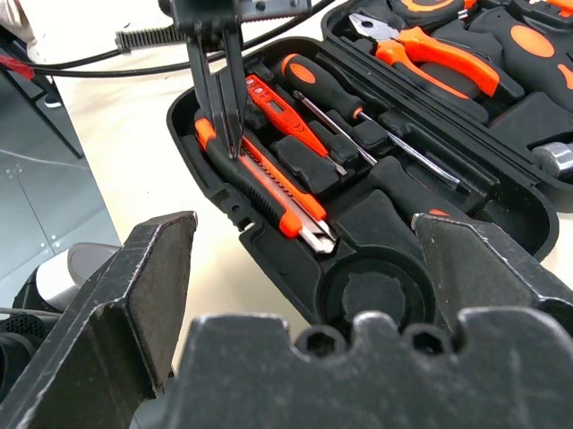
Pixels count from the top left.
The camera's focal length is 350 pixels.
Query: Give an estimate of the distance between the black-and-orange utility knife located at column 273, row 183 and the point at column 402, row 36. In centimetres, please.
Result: 15.9 cm
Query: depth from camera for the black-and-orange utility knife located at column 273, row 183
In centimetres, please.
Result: 21.9 cm
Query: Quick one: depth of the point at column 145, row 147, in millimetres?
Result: 289 mm
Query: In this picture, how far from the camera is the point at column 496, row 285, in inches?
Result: 2.6 in
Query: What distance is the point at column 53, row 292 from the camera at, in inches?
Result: 13.5 in
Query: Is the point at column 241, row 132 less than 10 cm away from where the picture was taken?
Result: no
